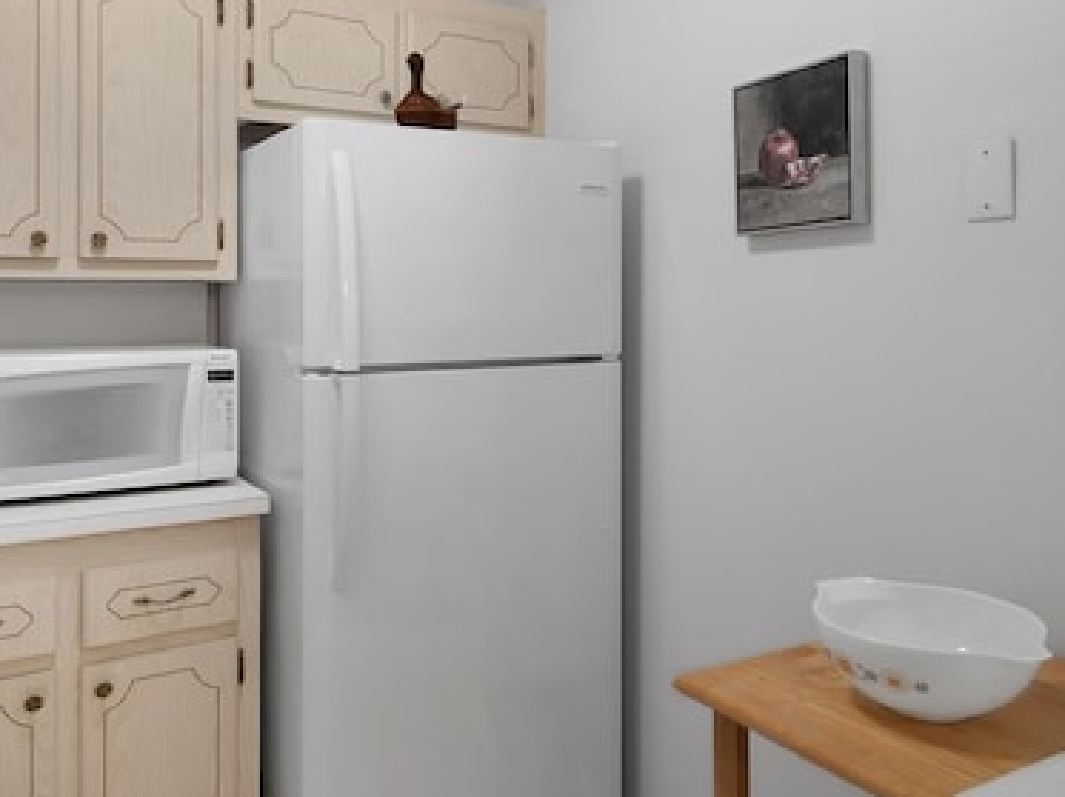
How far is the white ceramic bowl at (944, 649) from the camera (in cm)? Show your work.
Edges: (812, 620), (1050, 657)
Real span ≈ 30.7 cm
Span in the image = √((1050 - 812)² + (657 - 620)²) = 241 px
Focal length ≈ 990 px
Distance from the camera = focal length · real span / span in the image = 990 · 30.7 / 241 = 126.1 cm
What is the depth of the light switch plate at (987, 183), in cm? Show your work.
Edges: (991, 134), (989, 222)
Real span ≈ 14.1 cm
Span in the image = √((991 - 989)² + (222 - 134)²) = 88 px
Distance from the camera = focal length · real span / span in the image = 990 · 14.1 / 88 = 158.6 cm
